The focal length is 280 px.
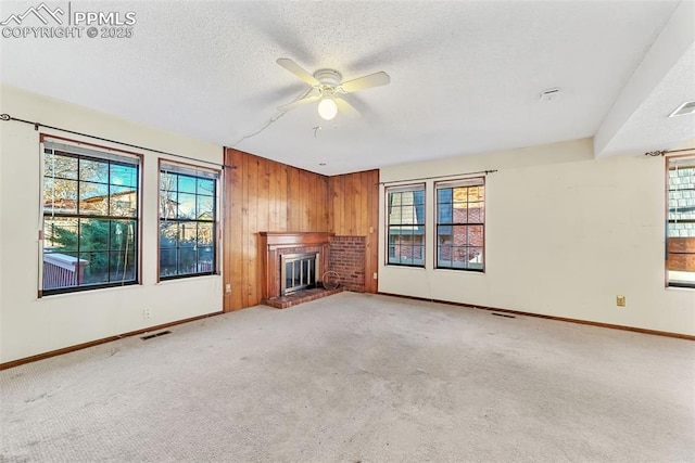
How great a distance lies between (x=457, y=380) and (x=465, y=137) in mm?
2973

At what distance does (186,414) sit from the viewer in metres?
1.87

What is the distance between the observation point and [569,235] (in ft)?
12.9

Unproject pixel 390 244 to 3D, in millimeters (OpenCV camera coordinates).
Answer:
(853, 259, 5625)

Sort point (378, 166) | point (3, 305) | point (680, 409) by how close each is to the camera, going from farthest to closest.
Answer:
point (378, 166) > point (3, 305) > point (680, 409)

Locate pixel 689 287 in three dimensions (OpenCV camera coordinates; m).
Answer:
(4.01, 0.66, 3.32)

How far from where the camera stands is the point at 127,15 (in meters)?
1.70

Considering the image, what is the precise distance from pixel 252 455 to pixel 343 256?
15.2 feet

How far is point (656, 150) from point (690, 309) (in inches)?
74.8

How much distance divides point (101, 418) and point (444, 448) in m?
2.16

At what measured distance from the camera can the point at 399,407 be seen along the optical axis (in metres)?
1.98

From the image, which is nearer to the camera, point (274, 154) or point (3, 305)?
point (3, 305)

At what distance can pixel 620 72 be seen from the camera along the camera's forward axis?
2.23 m

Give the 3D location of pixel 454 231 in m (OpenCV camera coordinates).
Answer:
(1.86, 0.00, 4.91)

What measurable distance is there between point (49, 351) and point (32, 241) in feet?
3.53

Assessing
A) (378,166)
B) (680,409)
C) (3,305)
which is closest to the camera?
(680,409)

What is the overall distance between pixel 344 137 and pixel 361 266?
2.86 metres

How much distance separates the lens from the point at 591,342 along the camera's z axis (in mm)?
3170

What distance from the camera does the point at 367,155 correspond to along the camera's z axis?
15.5 ft

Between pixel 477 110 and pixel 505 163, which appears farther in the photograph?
pixel 505 163

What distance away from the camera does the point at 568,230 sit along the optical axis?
3.94m

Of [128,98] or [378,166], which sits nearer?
[128,98]

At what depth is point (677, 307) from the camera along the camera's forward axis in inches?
131
